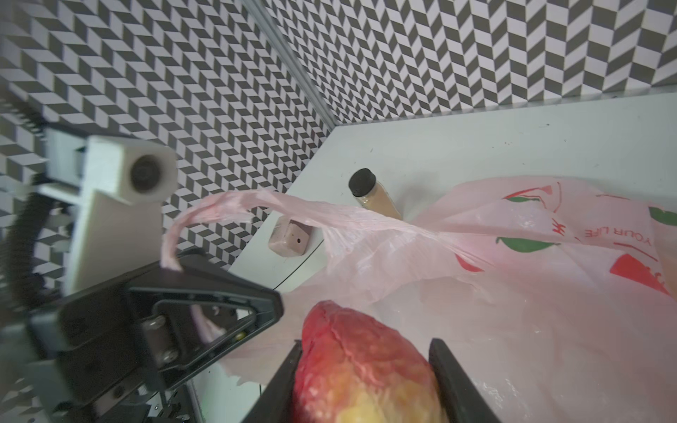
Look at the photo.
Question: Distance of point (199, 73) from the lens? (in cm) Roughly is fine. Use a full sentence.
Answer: Seen from the camera, point (199, 73) lies at a depth of 57 cm.

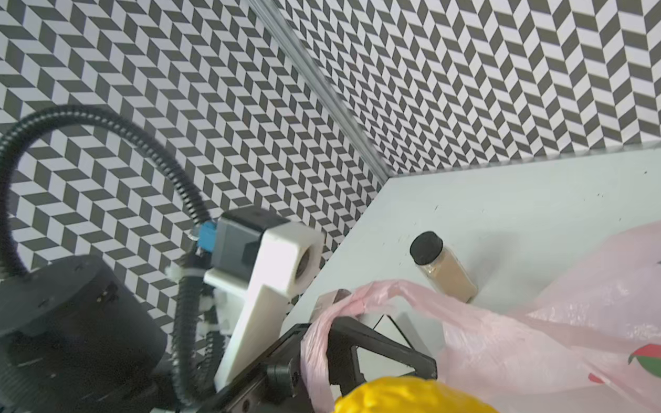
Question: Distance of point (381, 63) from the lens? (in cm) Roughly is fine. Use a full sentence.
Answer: Seen from the camera, point (381, 63) lies at a depth of 65 cm.

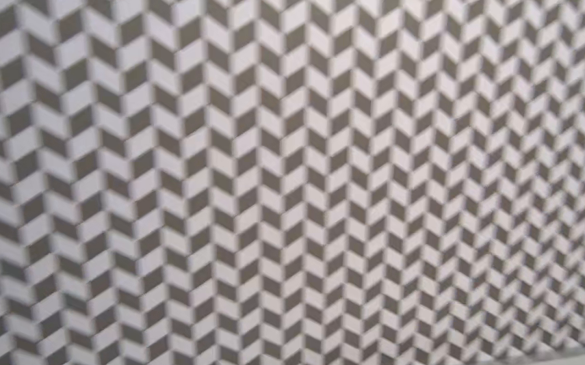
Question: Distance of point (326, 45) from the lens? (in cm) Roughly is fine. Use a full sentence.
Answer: Seen from the camera, point (326, 45) lies at a depth of 46 cm.

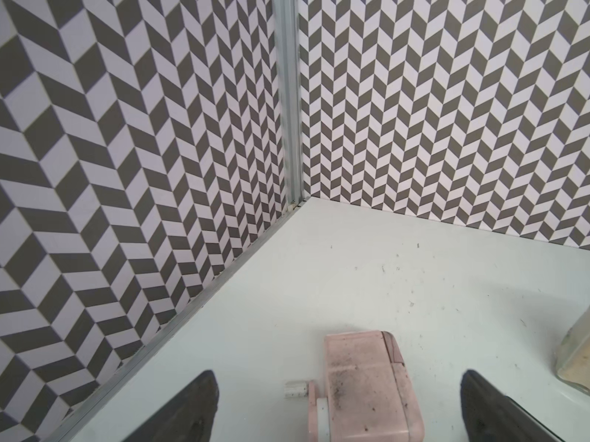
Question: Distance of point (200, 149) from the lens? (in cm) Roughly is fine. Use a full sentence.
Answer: Seen from the camera, point (200, 149) lies at a depth of 34 cm.

